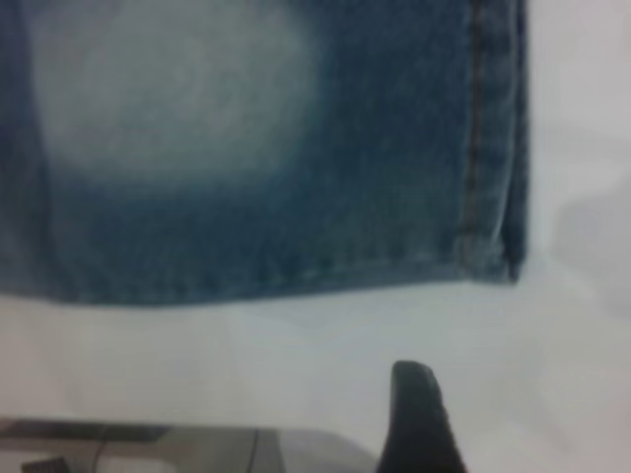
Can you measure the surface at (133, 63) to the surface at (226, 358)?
0.157 m

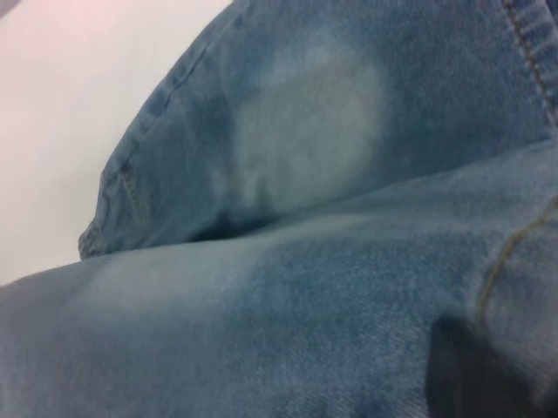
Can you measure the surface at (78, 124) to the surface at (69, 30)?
0.100 m

